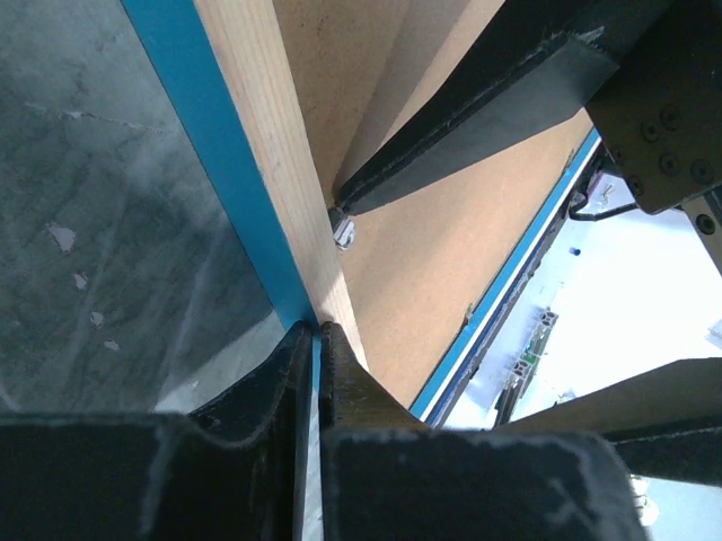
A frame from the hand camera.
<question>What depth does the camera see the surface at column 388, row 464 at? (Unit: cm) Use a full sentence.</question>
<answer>Looking through the camera, the surface at column 388, row 464 is about 3.2 cm away.</answer>
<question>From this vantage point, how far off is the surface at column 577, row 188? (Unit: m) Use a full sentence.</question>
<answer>In this image, the depth of the surface at column 577, row 188 is roughly 0.524 m.</answer>
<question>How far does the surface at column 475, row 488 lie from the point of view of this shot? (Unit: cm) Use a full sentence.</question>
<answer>The distance between the lens and the surface at column 475, row 488 is 3.1 cm.</answer>
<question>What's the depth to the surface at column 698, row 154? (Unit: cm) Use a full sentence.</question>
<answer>Seen from the camera, the surface at column 698, row 154 lies at a depth of 11.8 cm.</answer>
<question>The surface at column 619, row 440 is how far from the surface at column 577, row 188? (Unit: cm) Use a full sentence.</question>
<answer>Taking depth into account, the surface at column 577, row 188 and the surface at column 619, row 440 are 47.7 cm apart.</answer>
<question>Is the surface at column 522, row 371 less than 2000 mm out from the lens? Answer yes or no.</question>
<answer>Yes</answer>
